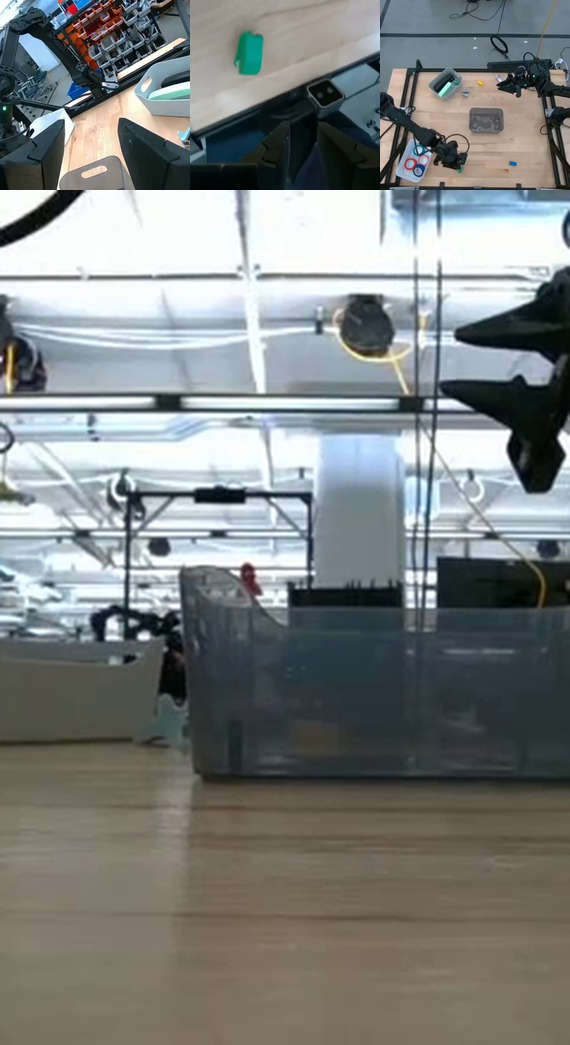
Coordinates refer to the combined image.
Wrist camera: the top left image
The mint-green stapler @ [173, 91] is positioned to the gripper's right.
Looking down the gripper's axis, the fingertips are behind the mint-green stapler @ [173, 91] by 284 mm.
